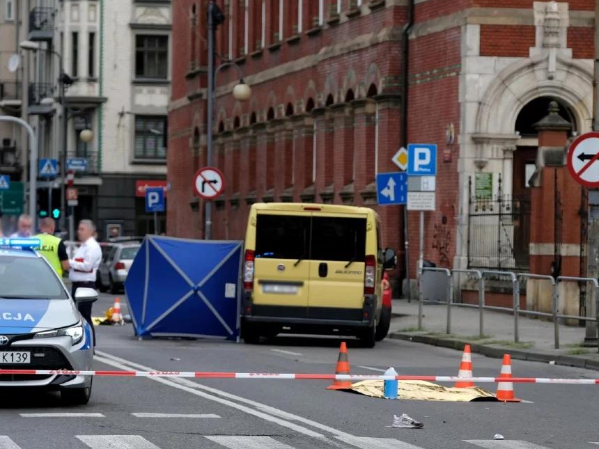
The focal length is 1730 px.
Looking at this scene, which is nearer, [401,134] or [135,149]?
[401,134]

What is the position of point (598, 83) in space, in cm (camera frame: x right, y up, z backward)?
(420, 198, -2424)

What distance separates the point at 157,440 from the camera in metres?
12.5

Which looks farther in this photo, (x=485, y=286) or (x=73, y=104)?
(x=73, y=104)

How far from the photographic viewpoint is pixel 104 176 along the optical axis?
246 ft

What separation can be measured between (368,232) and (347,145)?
18.4 metres

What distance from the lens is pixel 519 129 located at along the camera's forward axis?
1424 inches

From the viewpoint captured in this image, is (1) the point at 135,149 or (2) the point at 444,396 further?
(1) the point at 135,149

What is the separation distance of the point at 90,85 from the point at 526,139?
138 ft

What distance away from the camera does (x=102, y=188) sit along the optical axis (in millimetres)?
74969

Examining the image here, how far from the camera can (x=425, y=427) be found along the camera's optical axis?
13919mm

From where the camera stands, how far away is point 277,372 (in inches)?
773

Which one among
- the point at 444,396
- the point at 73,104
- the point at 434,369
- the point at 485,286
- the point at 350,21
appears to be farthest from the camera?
the point at 73,104

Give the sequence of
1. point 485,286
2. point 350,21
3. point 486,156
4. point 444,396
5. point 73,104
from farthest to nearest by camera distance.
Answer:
point 73,104
point 350,21
point 486,156
point 485,286
point 444,396

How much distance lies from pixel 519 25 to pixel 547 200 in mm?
6394

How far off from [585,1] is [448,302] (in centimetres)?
1008

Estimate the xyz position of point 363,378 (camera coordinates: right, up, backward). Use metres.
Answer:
(0.65, -1.55, -17.38)

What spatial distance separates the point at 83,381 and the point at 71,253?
38029 mm

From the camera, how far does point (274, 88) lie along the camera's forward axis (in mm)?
49792

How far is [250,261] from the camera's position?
24.8 m

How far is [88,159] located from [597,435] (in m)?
62.6

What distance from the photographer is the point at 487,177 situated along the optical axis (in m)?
35.1

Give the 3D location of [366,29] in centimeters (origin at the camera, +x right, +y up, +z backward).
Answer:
(158, 464, -4121)
